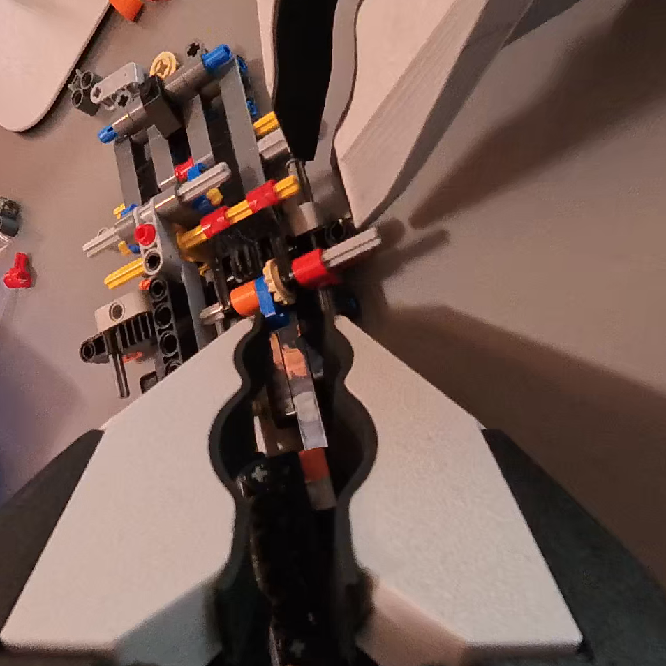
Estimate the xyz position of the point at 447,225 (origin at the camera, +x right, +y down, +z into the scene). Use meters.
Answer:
(0.029, -0.027, 0.153)

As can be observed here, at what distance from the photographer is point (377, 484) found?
0.083 metres

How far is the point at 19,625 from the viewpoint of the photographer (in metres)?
0.060

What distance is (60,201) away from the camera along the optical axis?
0.766 feet

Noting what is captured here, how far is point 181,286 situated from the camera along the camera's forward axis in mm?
163

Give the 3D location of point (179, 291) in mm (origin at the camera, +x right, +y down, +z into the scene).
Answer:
(-46, -11, 163)

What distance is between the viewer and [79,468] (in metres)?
0.083

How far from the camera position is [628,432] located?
12.7 centimetres

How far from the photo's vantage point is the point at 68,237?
22.9 cm

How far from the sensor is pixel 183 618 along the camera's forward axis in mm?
63

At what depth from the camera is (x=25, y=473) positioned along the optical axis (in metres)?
0.227
